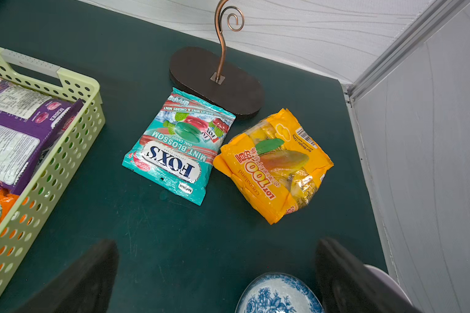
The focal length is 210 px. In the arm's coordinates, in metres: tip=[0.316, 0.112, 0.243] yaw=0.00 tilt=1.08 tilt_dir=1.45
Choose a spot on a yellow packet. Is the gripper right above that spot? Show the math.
Yellow packet: at (275, 162)
Spot straight below the gripper: (178, 273)
Error right in the image ≈ 0.142 m
Error up in the image ≈ 0.146 m
Image right, in the arm's axes = (cos(yaw), sin(yaw)) = (cos(0.00), sin(0.00)) = (1.000, 0.000)
Image up, in the arm's axes = (-sin(yaw), cos(yaw)) = (0.000, 1.000)
Move = error right × image right + error up × image up = 0.142 × (1.000, 0.000) + 0.146 × (0.000, 1.000) = (0.142, 0.146) m
New position = tip + move = (0.316, 0.112) + (0.142, 0.146) = (0.458, 0.258) m
Distance to move = √(0.142² + 0.146²) = 0.204 m
Lined up (within 0.02 m)? 0.204 ≥ 0.02, so no
